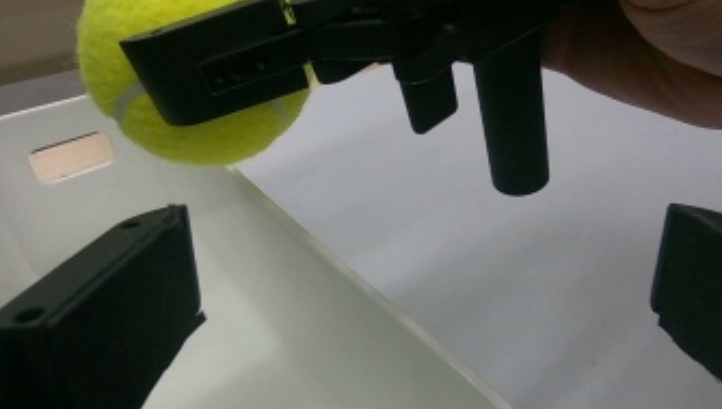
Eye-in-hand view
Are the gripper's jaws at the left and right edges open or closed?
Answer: Open
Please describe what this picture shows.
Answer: A hand holds a black device next to a tennis ball above a white bin, with dark gripper jaws at the left and right edges.
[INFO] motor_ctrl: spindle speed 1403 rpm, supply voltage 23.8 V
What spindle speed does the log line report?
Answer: The log line reports a spindle speed of 1403 rpm.
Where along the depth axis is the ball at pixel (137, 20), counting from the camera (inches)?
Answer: around 4.1 in
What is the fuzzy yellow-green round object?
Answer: A tennis ball
